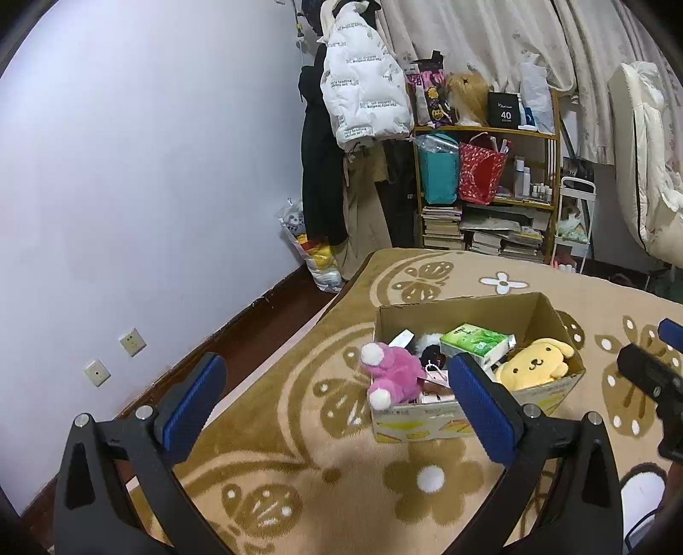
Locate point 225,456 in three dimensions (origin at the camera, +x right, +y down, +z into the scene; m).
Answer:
(-0.158, 0.248, 0.283)

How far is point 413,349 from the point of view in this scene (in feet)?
1.119

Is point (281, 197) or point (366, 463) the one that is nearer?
point (366, 463)

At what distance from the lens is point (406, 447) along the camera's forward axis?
0.883 ft

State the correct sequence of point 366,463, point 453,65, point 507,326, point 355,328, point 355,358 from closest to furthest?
1. point 366,463
2. point 507,326
3. point 355,358
4. point 355,328
5. point 453,65

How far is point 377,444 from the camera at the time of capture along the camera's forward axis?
0.279m

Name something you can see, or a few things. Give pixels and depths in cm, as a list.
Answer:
- plastic bag (316, 255): 129.1 cm
- yellow dog plush (533, 365): 21.9 cm
- white wall (149, 191): 74.0 cm
- green tissue pack (476, 339): 27.9 cm
- cardboard box (465, 311): 32.2 cm
- pink plush (390, 374): 22.5 cm

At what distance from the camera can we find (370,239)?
1.291m

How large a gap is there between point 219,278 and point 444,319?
0.996m

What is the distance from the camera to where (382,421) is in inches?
9.33

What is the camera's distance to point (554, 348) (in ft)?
0.706

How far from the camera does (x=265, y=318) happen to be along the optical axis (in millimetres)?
1309

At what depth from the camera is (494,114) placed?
82.6cm

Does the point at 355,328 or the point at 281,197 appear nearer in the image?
the point at 355,328

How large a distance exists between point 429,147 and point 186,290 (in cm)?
118.7

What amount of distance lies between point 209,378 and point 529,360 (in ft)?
0.992

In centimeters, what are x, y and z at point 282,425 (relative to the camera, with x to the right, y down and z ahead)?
(-7.9, 20.9, 32.8)

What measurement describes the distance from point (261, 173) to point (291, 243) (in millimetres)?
405
